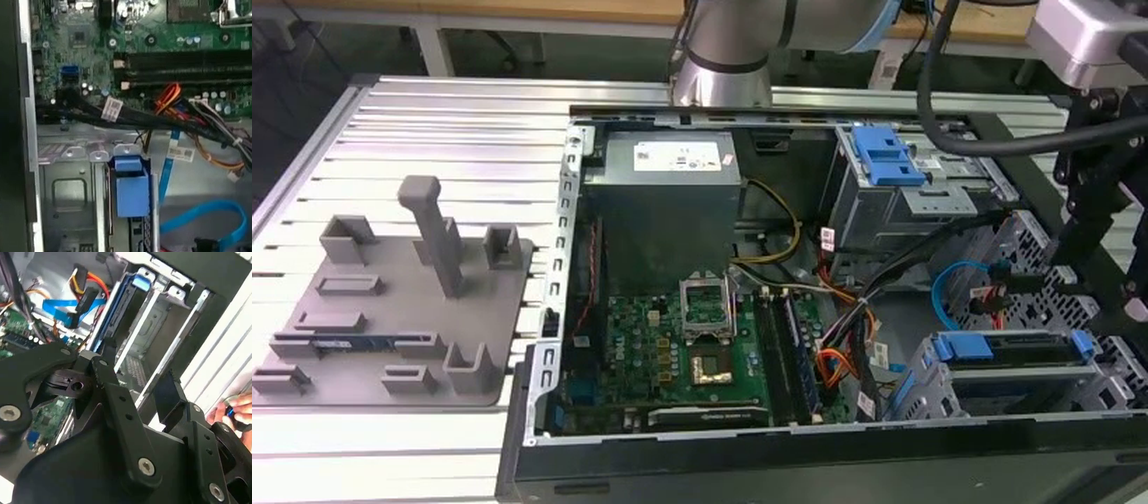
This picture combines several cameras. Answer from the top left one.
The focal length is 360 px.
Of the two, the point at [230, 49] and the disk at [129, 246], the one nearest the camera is the disk at [129, 246].
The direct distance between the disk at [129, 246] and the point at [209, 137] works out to 132 millimetres.
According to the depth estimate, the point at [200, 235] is 401 millimetres from the camera.
